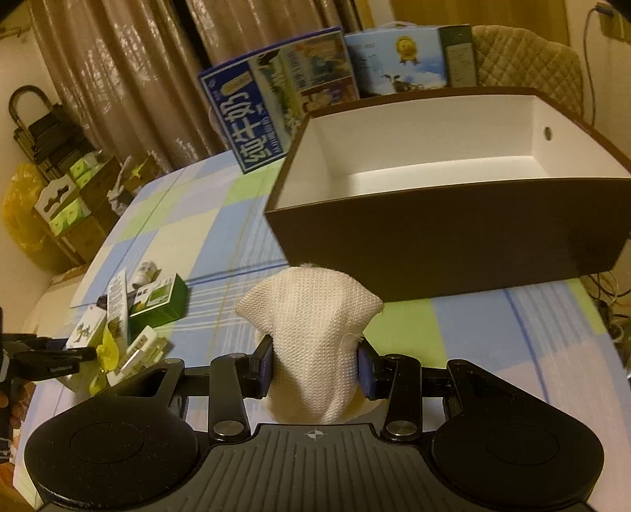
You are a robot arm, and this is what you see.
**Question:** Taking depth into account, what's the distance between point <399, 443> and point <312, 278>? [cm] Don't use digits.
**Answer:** Nine centimetres.

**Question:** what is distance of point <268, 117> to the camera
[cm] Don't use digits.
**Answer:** Fifty centimetres.

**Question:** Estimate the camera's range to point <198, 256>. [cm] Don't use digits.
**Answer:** Forty-two centimetres.

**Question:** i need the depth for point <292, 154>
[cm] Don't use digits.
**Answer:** Twenty-nine centimetres.

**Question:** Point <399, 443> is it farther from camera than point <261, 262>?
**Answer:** No.

